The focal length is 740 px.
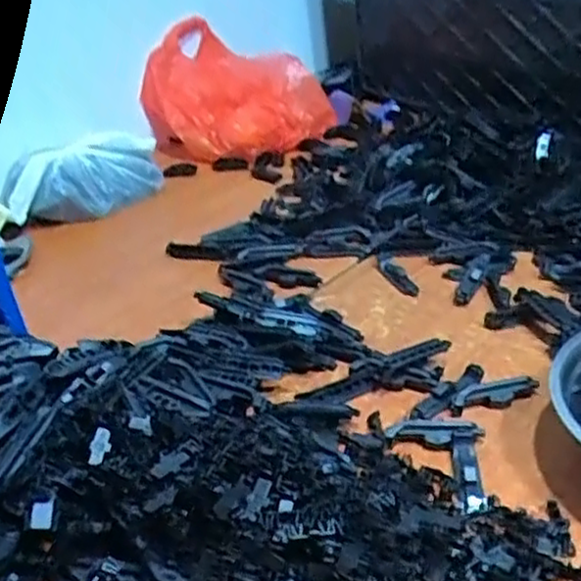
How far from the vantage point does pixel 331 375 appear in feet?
2.135

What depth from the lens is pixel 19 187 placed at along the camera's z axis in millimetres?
972

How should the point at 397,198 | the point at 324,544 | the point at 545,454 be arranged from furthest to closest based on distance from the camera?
1. the point at 397,198
2. the point at 545,454
3. the point at 324,544

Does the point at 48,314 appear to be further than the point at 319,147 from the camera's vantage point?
No

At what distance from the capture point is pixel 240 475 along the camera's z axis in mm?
442

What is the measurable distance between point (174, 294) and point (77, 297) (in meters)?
0.115

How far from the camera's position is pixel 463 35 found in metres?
1.136

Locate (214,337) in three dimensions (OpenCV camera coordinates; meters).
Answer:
(-0.069, 0.042, 0.670)

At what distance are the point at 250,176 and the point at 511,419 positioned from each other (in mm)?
616

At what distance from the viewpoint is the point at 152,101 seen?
120.1 centimetres

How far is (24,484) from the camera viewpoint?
0.475 metres

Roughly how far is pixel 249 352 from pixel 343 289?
17.6 cm

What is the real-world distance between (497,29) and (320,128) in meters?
0.301

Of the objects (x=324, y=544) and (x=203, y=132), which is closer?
(x=324, y=544)

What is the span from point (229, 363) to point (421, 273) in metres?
0.266

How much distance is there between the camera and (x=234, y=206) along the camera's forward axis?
3.269 feet

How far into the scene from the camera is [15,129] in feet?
4.740

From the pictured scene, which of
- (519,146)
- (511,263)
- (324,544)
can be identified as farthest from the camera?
(519,146)

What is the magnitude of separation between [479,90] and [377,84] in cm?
25.1

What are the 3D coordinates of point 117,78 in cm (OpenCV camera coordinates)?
(-35.0, -42.7, 152.2)

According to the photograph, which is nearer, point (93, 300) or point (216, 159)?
point (93, 300)

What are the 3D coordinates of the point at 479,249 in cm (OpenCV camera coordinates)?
(20.6, -4.5, 80.5)

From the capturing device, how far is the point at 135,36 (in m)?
1.538
